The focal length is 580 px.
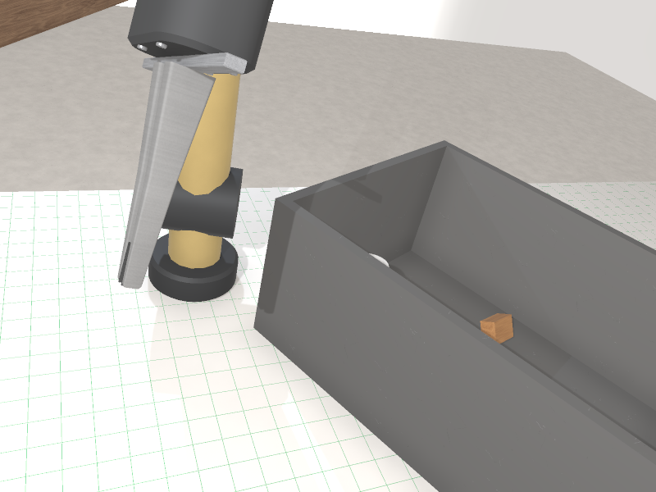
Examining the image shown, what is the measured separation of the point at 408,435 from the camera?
525 millimetres

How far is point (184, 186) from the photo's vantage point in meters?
0.592

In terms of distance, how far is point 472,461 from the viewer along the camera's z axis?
0.481m

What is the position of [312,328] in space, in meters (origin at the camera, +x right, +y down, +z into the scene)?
(-0.015, 0.082, 0.572)

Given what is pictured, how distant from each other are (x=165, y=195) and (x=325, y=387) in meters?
0.344

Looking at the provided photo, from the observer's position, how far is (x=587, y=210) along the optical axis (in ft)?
3.492

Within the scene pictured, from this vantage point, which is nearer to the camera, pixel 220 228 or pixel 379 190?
pixel 220 228

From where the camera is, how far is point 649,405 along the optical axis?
662 millimetres

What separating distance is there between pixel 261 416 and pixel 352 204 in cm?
24.4

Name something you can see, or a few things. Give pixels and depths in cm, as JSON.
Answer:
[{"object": "block", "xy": [498, 327], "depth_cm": 65.8}]

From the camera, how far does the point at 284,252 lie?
566 mm

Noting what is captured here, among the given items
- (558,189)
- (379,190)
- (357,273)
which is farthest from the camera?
(558,189)

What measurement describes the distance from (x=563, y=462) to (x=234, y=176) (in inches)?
15.88

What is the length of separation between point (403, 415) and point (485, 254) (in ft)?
0.986

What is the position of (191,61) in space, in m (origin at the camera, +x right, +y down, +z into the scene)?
(-0.066, -0.090, 0.280)

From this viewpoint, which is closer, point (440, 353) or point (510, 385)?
point (510, 385)

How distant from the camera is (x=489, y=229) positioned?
733 mm

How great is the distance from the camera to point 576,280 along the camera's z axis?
676 millimetres
